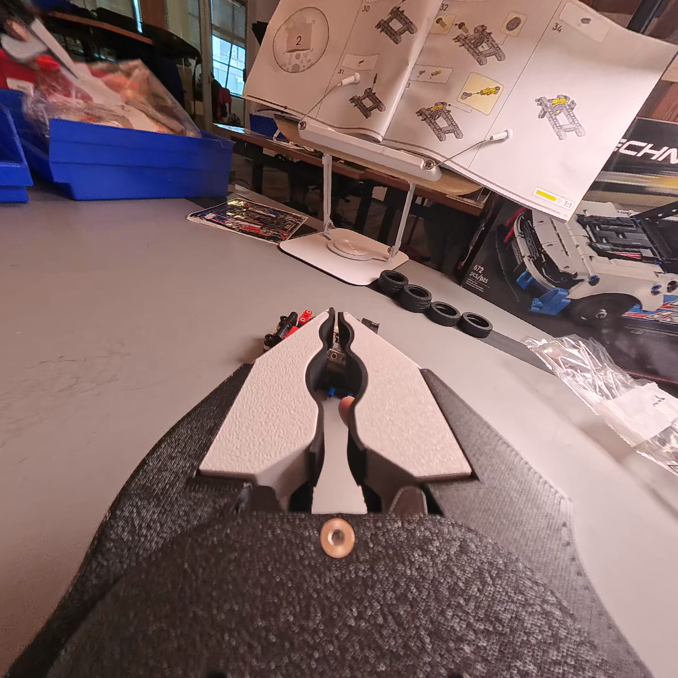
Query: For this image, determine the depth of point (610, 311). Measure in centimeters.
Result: 37.8 cm
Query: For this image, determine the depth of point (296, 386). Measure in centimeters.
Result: 8.8 cm
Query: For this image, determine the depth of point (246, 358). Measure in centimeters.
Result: 25.1 cm
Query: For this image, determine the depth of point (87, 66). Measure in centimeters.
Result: 45.5 cm
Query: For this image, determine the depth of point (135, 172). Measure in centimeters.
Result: 45.5 cm
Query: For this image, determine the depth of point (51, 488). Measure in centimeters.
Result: 14.7 cm
